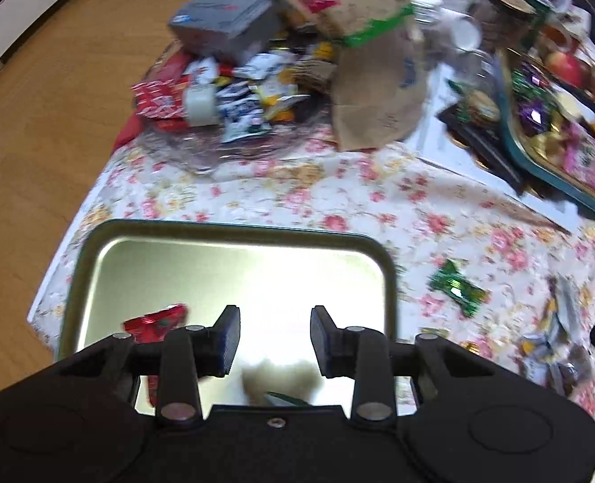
point <19, 306> vs point <324, 110> closest: Point <324, 110>
estimated 3D distance, point <427, 252> to point <120, 201>: 32.8cm
camera-to-point <200, 205> distance: 33.7cm
point <427, 252> depth value: 31.8cm
